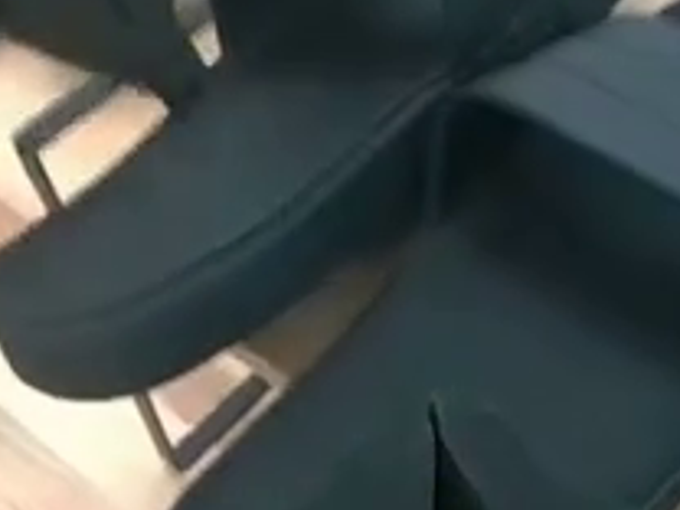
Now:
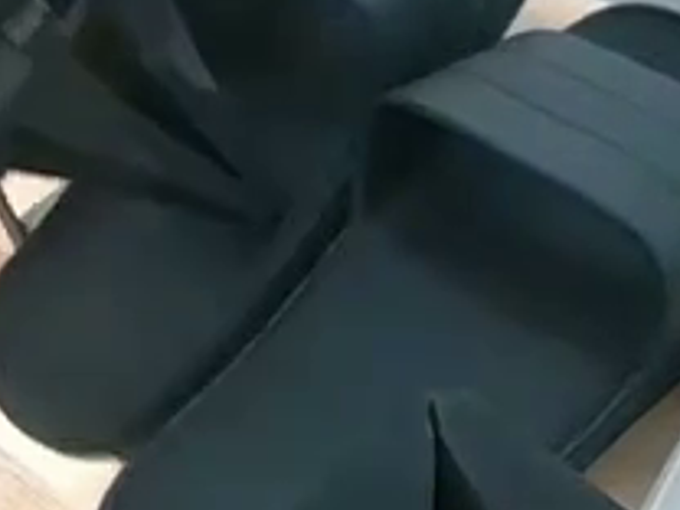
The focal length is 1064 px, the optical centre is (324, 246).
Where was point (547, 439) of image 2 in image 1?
[649, 470]
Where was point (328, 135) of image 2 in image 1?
[401, 128]
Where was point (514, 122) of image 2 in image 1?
[615, 119]
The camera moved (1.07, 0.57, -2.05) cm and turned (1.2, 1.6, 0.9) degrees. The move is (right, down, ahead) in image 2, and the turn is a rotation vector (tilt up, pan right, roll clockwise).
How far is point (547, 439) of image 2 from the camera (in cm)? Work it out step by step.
Match in image 1: (649, 470)
Lens distortion: small
Corrected for the turn = (649, 470) rotated by (-1.2, -1.6, -0.9) degrees = (622, 487)
Shift in x = 622 − 547 = 75 px
Pixels from centre = 622 − 324 = 298 px
Depth = (focal length × move right − pixels from centre × move ahead) ÷ shift = (1064 × 1.07 − 298 × (-2.05)) ÷ 75 = (1138.48 − (-610.9)) ÷ 75 = 1749.38 ÷ 75 = 23.3 cm
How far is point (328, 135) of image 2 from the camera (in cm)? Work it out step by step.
Match in image 1: (401, 128)
Lens distortion: small
Corrected for the turn = (401, 128) rotated by (-1.2, -1.6, -0.9) degrees = (369, 150)
Shift in x = 369 − 328 = 41 px
Pixels from centre = 369 − 324 = 45 px
Depth = (focal length × move right − pixels from centre × move ahead) ÷ shift = (1064 × 1.07 − 45 × (-2.05)) ÷ 41 = (1138.48 − (-92.25)) ÷ 41 = 1230.73 ÷ 41 = 30.0 cm
